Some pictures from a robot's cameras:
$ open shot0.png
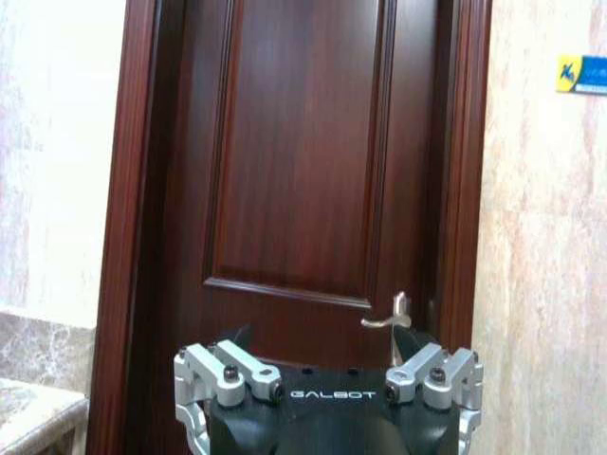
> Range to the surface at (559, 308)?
63.9 cm
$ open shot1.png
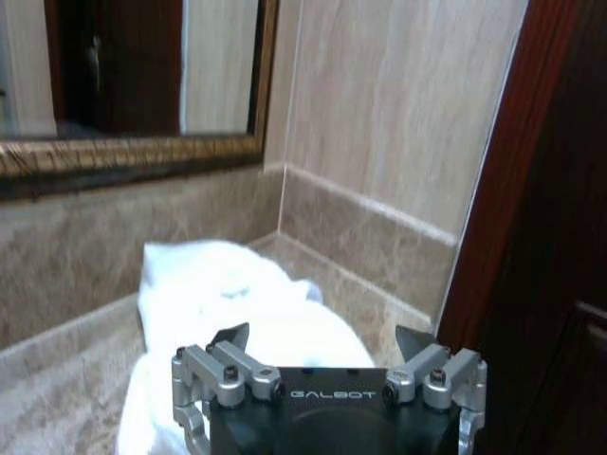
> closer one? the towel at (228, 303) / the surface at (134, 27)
the towel at (228, 303)
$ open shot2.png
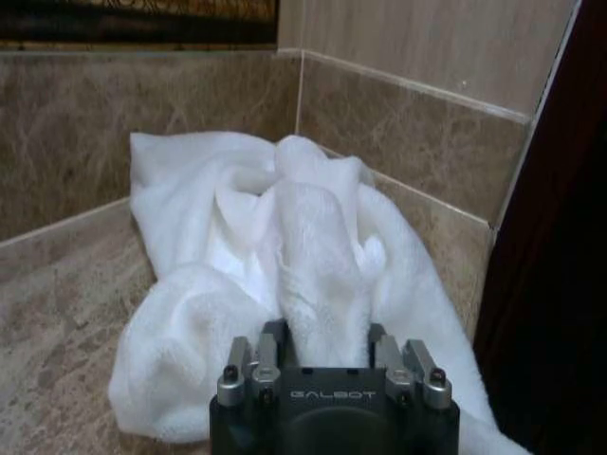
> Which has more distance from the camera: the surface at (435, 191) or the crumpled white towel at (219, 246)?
the surface at (435, 191)
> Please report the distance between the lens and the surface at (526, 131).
38.3 cm
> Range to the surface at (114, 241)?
29.1 cm
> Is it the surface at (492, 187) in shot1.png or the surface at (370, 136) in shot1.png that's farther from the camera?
the surface at (370, 136) in shot1.png
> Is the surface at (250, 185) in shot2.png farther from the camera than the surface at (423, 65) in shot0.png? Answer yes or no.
no
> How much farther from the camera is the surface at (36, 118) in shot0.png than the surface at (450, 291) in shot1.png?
20.9 cm
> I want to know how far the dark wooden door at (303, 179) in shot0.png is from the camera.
77.8 cm
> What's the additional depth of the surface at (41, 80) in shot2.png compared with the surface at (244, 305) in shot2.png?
6.9 cm
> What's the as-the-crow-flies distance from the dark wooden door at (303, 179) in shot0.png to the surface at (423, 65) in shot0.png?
36.5 cm
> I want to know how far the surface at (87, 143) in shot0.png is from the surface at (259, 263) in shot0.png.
45.0 cm
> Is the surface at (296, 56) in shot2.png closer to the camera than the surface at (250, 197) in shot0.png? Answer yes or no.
yes
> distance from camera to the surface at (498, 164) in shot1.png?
44.8 cm
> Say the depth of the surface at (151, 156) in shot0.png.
71.3 cm
